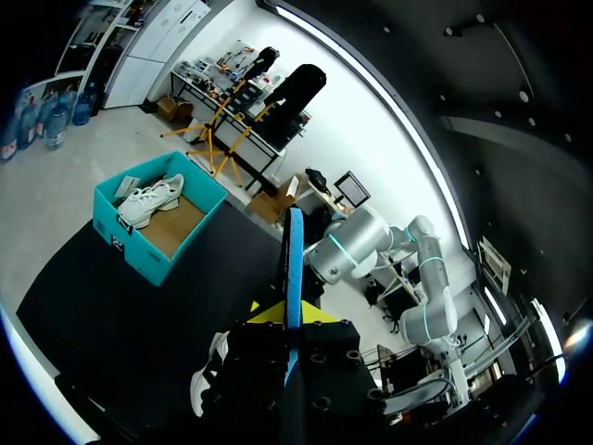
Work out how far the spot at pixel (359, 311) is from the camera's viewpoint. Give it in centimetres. 291.0cm
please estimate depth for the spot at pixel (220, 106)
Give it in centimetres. 216.6cm
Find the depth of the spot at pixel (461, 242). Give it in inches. 125.5in
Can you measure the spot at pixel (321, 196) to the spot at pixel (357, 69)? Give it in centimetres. 200.8cm
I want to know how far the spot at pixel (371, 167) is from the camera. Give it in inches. 117.4in
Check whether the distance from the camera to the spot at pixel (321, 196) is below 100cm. No
